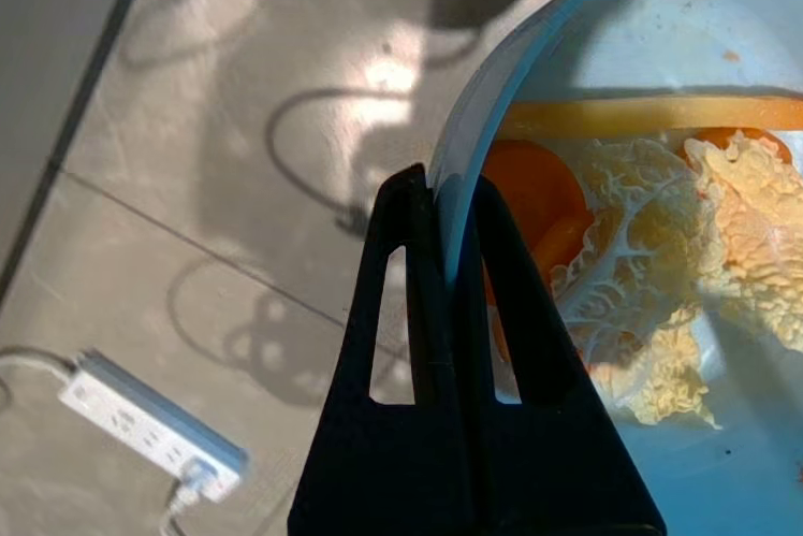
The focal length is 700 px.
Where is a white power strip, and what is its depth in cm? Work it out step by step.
Pixel: (112, 400)
Endpoints: (74, 373), (238, 482)
Apparent size = sqrt((238 - 74)^2 + (482 - 373)^2) = 197 px
Real size: about 20.8 cm
Distance from the camera = focal length * real size / apparent size = 700 * 20.8 / 197 = 73.9 cm
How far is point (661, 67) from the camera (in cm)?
15.5
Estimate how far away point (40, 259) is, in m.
0.692
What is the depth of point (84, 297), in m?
0.706
